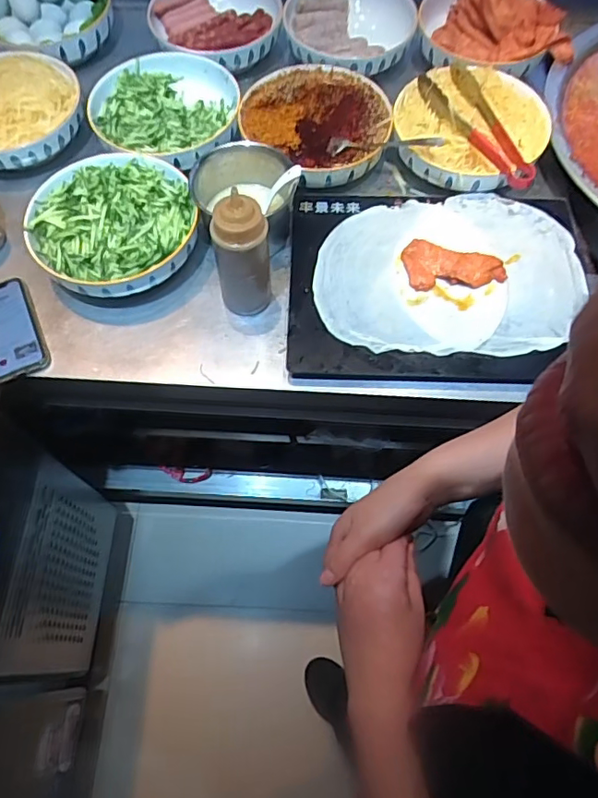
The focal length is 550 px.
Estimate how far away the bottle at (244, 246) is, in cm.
69.2
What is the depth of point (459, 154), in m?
0.81
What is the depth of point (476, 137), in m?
0.80
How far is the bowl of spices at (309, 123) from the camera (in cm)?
86.6
